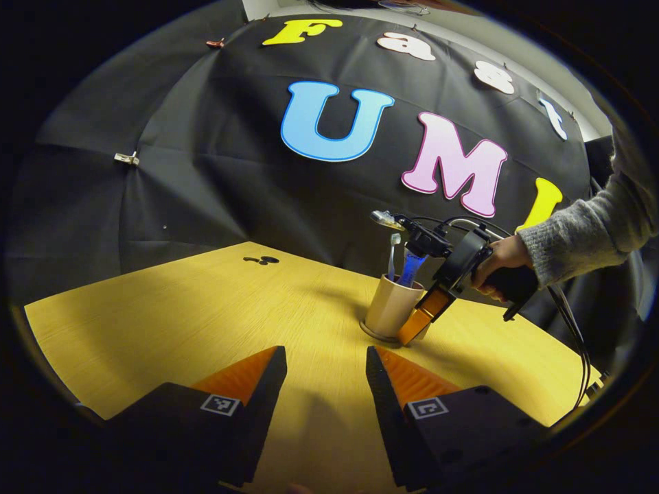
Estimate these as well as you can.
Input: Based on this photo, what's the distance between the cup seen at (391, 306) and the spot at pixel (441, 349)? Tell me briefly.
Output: Somewhere around 152 mm.
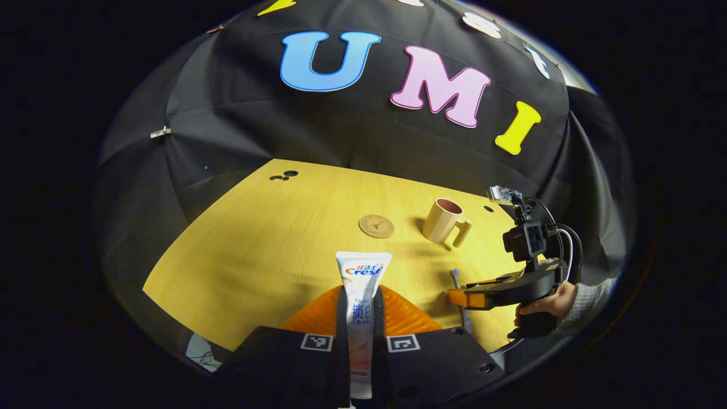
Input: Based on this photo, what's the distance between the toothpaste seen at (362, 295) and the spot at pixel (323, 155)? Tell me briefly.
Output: Somewhere around 668 mm.
